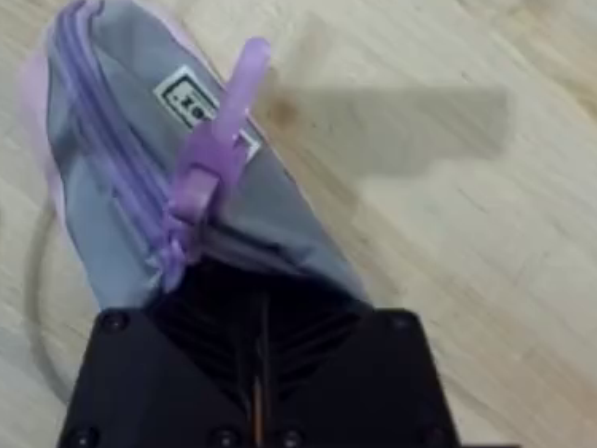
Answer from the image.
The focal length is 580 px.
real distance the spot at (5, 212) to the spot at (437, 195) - 7.5 inches
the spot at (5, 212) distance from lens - 9.6 inches
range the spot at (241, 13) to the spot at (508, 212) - 5.9 inches
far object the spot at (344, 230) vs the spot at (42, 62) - the spot at (344, 230)
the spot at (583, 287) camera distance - 11.3 inches
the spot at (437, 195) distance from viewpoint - 10.6 inches
